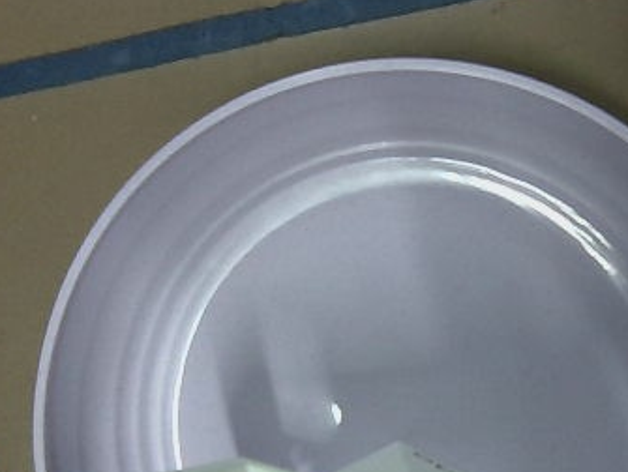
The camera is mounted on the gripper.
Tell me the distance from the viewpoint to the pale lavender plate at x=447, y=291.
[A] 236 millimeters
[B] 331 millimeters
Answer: A
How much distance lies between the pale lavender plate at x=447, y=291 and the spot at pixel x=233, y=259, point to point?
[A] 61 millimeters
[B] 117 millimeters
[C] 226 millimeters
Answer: A
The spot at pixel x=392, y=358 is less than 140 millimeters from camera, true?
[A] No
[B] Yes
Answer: A
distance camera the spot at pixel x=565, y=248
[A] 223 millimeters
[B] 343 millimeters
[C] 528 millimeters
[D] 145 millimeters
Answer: A
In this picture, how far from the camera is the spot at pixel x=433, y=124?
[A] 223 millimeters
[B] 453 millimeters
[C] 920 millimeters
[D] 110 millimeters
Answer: A
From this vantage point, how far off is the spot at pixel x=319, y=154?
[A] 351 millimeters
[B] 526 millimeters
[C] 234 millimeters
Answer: C
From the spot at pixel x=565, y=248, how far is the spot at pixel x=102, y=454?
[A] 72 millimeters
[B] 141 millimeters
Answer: B
